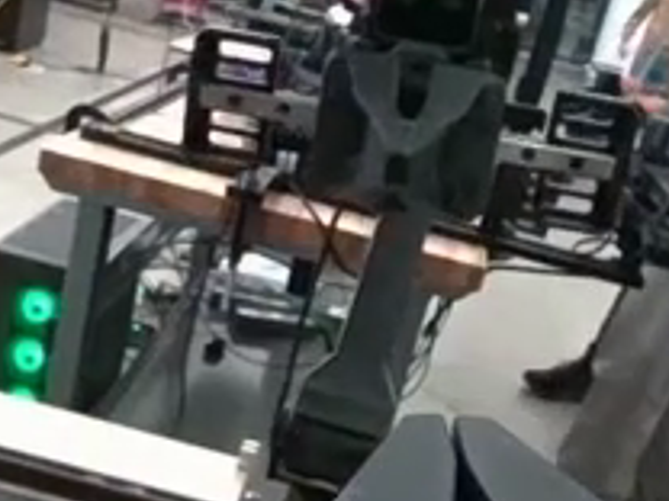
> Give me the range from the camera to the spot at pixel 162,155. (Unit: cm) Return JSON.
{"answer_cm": 194.5}
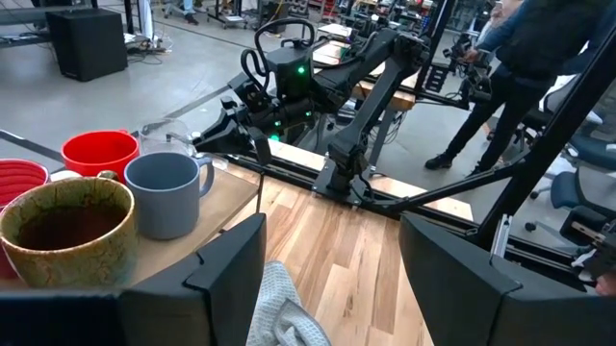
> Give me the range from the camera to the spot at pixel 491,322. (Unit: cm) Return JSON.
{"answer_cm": 6.2}
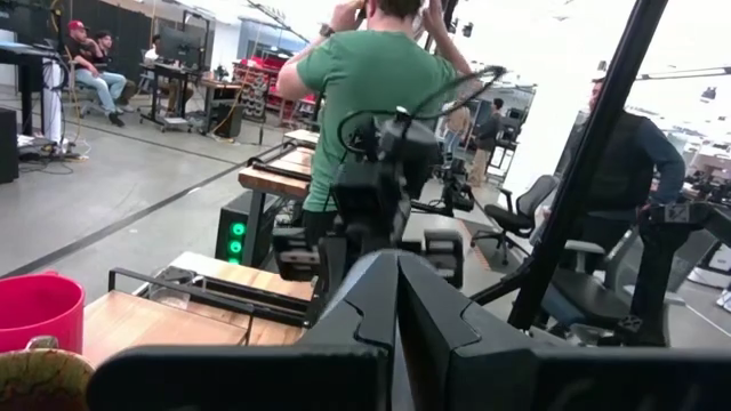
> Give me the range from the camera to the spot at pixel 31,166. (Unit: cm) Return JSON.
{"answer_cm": 307.6}
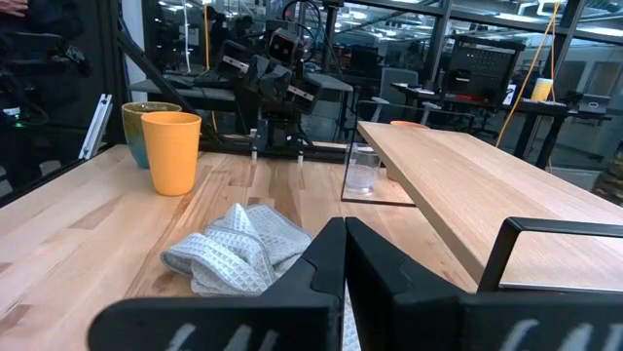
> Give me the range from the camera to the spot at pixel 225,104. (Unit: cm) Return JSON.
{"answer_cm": 115.8}
